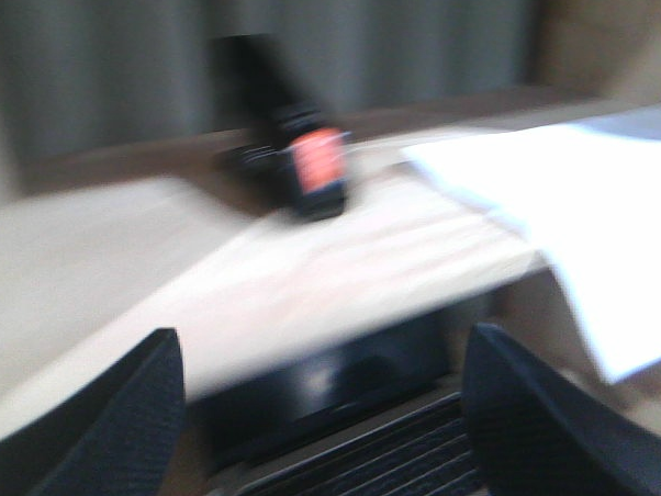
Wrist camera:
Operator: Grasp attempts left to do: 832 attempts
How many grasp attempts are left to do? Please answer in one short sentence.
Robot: There are 832 grasp attempts left to do.
Operator: What is the depth value of the stapler at pixel (293, 158)? Tell me briefly.
Robot: Roughly 30.9 cm.
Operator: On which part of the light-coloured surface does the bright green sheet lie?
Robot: The sheet is white rather than bright green, and it lies on the right side of the surface.
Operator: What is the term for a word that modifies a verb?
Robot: An adverb
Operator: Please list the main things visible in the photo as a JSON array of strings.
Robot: ["black object with a reddish end", "white sheet", "light-coloured surface", "dark glossy panel", "black gripper fingers", "grey backdrop"]
Operator: Tell me if the spot at (255, 157) is nearer to the camera than 15 cm. Return a boolean.
Robot: False
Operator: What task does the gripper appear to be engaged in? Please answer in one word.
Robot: Reaching
Operator: The spot at (606, 134) or the spot at (502, 85): which one is nearer the camera? Tell me briefly.
Robot: The spot at (606, 134), it seems.
Operator: Range to the paper at pixel (580, 220)? Tell me briefly.
Robot: About 31.4 cm from the camera.
